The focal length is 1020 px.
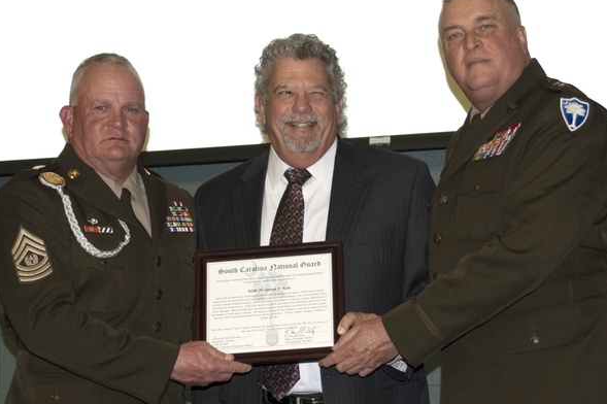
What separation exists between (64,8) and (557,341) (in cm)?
243

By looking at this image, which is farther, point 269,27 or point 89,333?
point 269,27

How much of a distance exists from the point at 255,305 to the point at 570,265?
0.82 meters

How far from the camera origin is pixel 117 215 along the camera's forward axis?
2900 mm

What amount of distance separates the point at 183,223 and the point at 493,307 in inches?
40.3

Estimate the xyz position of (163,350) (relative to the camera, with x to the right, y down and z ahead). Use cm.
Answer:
(-37, 39, 271)

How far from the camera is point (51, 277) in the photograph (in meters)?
2.76

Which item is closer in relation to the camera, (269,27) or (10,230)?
(10,230)

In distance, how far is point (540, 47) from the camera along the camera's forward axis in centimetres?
345

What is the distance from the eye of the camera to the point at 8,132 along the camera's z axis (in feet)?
13.1

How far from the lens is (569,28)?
11.2ft

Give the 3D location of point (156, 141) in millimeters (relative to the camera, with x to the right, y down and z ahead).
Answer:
(-548, -224, 3852)

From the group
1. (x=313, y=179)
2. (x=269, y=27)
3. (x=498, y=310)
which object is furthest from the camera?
(x=269, y=27)

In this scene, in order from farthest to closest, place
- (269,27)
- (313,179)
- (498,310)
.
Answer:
(269,27) → (313,179) → (498,310)

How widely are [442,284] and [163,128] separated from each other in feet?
5.50

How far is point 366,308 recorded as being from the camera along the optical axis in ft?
9.00

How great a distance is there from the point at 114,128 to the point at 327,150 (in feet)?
2.01

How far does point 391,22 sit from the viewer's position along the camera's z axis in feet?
11.9

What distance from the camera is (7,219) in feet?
9.35

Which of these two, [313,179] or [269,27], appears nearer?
[313,179]

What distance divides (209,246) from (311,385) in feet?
1.75

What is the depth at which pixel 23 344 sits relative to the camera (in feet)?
9.23

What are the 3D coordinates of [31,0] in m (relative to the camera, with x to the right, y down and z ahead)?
(-1.04, -0.77, 4.01)
